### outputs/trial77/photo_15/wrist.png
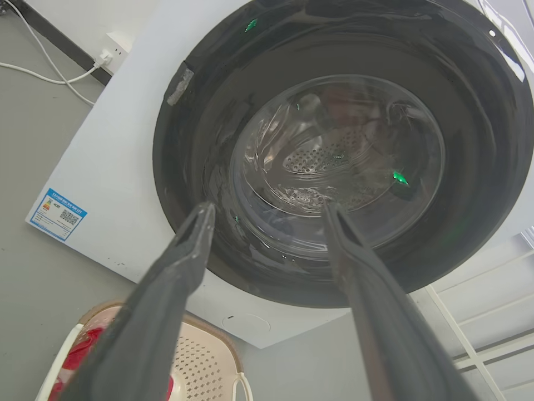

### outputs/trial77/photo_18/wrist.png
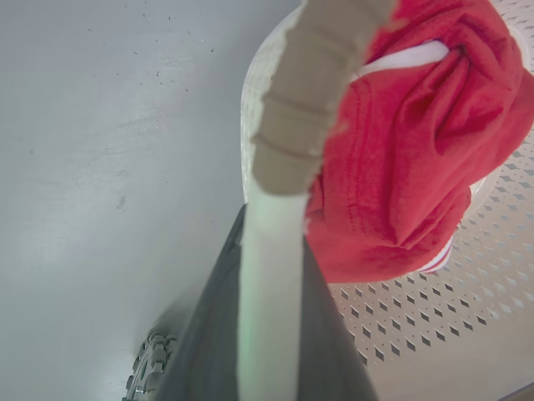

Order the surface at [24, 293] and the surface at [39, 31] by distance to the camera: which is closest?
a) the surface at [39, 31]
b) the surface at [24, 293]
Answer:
a
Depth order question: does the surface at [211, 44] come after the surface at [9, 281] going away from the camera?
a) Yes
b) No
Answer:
b
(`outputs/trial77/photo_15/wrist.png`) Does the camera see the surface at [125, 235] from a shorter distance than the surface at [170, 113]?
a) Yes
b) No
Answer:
b
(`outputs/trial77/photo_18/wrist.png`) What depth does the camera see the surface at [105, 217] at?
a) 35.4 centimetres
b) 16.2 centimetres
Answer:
a
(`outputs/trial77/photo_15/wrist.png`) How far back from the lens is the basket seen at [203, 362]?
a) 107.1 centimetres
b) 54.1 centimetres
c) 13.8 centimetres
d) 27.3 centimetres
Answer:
b
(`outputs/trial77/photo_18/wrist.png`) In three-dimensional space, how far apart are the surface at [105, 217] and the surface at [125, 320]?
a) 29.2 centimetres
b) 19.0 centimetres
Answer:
b
